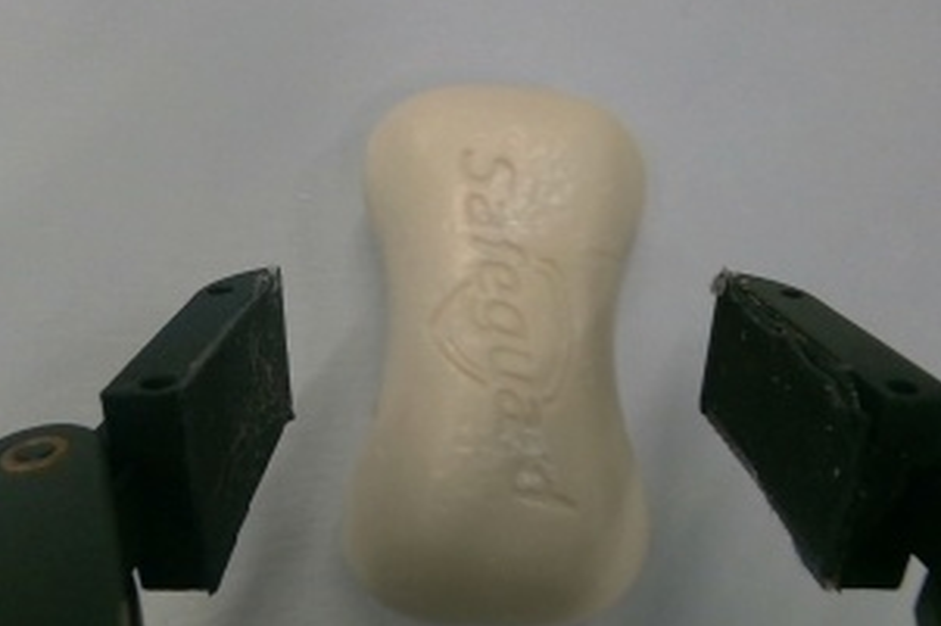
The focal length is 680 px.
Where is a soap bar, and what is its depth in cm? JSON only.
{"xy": [496, 512], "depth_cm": 10.4}
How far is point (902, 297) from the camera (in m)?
0.15
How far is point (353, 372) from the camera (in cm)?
13.6
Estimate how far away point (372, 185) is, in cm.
12.3
